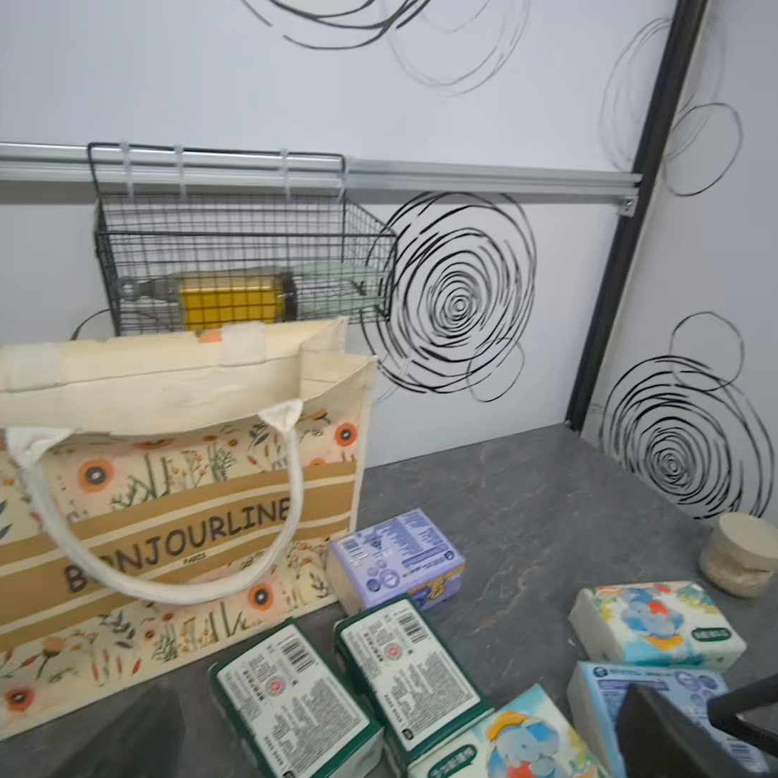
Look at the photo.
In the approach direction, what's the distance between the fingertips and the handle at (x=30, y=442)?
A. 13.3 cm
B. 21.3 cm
B.
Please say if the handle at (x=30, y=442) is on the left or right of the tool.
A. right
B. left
B.
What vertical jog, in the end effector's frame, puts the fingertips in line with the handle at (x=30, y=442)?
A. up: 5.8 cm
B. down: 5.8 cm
B.
